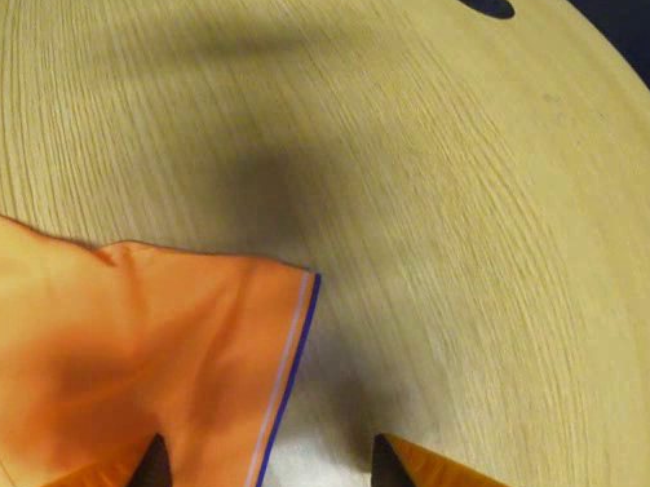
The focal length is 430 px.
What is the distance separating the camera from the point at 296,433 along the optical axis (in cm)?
13.1

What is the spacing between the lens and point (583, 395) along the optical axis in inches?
6.12

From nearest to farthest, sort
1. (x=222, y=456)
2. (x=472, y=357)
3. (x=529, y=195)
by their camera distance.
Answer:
(x=222, y=456) → (x=472, y=357) → (x=529, y=195)

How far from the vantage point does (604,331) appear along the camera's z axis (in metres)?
0.167

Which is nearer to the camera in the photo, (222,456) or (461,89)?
(222,456)

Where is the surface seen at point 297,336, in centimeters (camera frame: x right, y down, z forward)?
(-0.9, 3.7, 14.1)

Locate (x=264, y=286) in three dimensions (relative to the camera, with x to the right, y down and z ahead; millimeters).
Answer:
(-21, 17, 143)

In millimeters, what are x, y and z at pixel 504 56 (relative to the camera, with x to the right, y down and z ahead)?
(108, -124, 204)

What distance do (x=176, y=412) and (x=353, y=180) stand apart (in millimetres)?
117

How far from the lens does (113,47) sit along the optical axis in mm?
160

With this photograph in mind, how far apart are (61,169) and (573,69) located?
302 millimetres

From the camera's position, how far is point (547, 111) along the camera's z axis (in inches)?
7.75

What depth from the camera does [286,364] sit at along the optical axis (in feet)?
0.451

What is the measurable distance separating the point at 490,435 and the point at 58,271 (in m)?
0.182

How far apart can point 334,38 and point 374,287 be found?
13.6 cm

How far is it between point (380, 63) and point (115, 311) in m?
0.168

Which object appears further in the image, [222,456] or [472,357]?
[472,357]

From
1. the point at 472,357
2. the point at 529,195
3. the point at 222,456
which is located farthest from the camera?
the point at 529,195

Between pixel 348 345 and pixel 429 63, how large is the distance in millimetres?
157

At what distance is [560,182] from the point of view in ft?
0.601

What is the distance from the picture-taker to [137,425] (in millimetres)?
121

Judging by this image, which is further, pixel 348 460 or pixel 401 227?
pixel 401 227

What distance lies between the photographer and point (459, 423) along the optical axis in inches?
5.57
